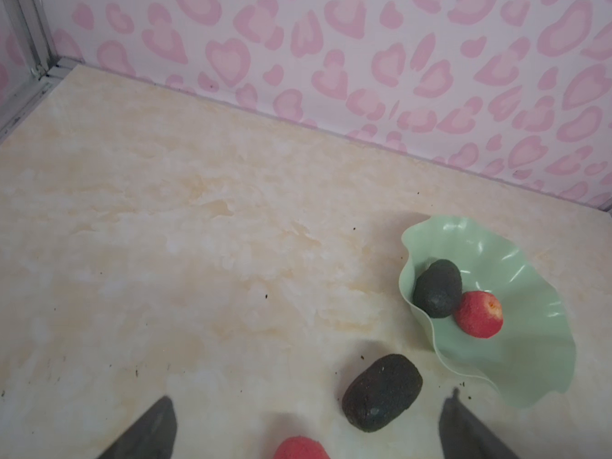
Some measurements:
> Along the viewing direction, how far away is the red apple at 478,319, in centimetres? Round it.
Roughly 37 centimetres.
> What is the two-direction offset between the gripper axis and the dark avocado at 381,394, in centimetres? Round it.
Move the gripper 7 centimetres to the right and 16 centimetres down.
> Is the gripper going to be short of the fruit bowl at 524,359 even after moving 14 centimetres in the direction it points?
yes
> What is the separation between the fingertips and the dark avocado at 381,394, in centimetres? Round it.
My estimate: 22 centimetres.
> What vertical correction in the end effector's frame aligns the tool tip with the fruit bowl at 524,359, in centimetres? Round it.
In the gripper frame, the vertical correction needed to align with the fruit bowl at 524,359 is 20 centimetres down.
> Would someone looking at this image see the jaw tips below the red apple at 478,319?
Yes.
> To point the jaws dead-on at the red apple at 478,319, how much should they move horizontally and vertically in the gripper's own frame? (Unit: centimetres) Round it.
The in-plane displacement from the gripper axis to the red apple at 478,319 amounts to 21 centimetres to the right and 16 centimetres down.
